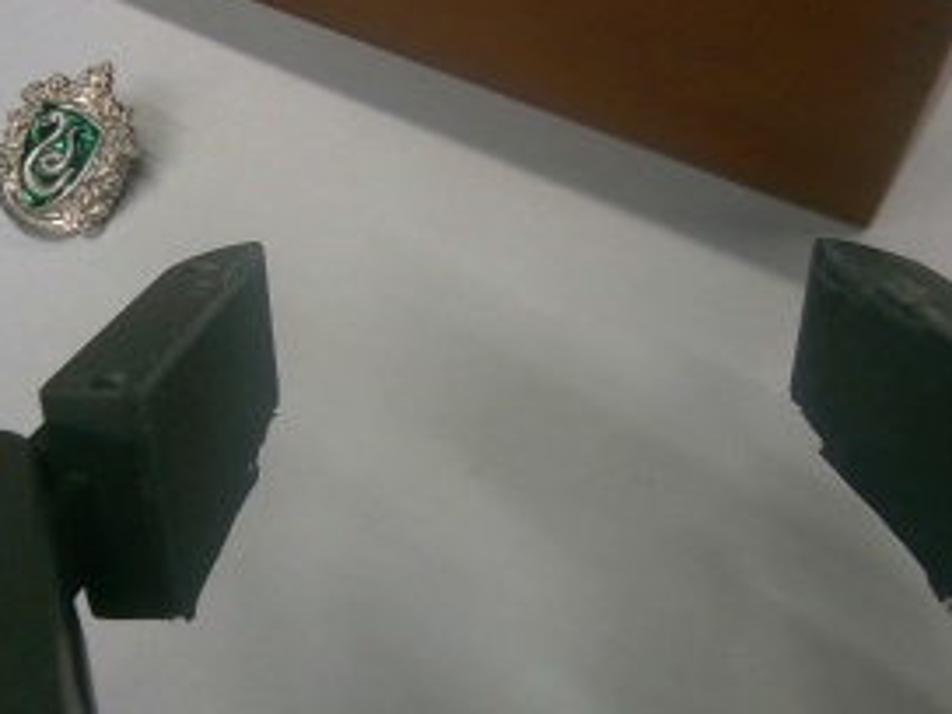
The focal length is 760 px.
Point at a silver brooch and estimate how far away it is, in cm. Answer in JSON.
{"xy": [68, 145], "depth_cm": 16.2}
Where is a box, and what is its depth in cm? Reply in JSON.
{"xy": [726, 15], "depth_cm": 10.7}
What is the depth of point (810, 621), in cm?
10.4
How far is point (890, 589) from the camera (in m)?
0.104
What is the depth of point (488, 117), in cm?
15.7
